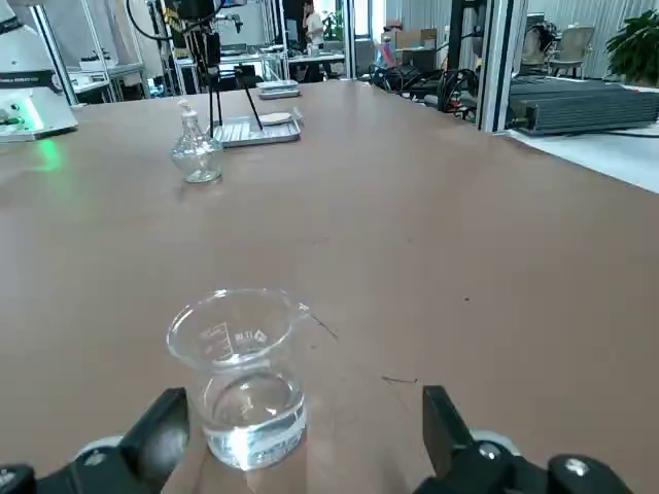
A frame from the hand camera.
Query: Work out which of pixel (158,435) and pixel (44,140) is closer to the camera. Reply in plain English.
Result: Pixel (158,435) is in front.
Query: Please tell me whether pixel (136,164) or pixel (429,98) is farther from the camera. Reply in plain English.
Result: Farther: pixel (429,98)
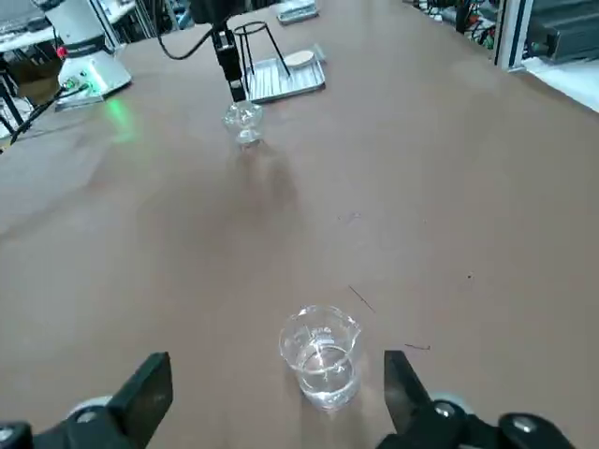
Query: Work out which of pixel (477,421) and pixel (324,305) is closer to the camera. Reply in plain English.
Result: Pixel (477,421) is in front.
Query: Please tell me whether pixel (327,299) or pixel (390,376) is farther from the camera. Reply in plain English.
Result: Farther: pixel (327,299)
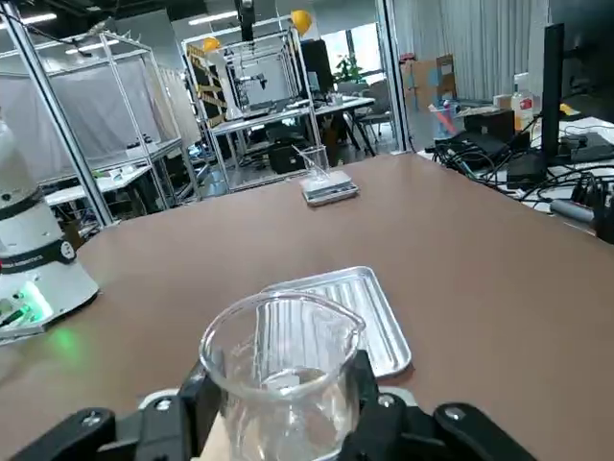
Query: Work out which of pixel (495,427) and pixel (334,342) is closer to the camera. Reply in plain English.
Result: Pixel (495,427) is in front.
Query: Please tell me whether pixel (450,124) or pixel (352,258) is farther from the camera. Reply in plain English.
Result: Farther: pixel (450,124)
